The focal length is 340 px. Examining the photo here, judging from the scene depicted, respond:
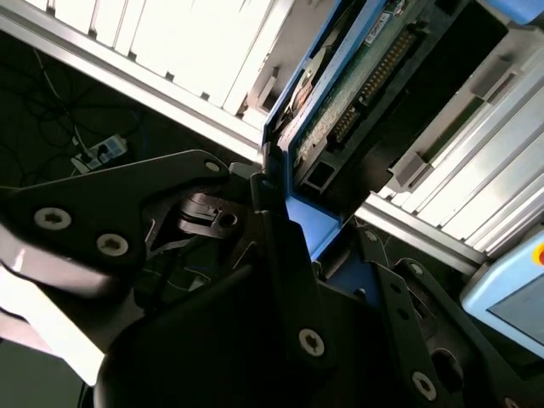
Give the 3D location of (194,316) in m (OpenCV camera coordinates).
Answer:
(-0.015, 0.023, 0.067)

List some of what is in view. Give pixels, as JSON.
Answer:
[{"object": "flat silver-metal disk", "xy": [313, 65]}]

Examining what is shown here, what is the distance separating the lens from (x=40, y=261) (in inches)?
2.46

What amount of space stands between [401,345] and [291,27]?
0.983ft

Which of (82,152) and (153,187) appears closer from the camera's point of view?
(153,187)

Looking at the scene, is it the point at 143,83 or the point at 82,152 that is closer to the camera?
the point at 143,83

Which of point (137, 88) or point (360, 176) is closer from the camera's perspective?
point (360, 176)

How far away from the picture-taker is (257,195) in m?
0.11

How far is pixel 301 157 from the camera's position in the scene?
0.451ft

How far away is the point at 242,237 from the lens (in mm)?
102

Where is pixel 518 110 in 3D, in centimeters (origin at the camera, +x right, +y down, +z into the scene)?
(25.2, -9.4, 33.9)

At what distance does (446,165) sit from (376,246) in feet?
0.99

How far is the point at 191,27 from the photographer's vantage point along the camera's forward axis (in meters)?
0.31

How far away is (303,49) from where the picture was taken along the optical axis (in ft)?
1.03

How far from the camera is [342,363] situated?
7.2 centimetres

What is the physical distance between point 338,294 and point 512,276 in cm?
42.6

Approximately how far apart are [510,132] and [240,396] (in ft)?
1.33

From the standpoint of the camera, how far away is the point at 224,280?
0.262 feet
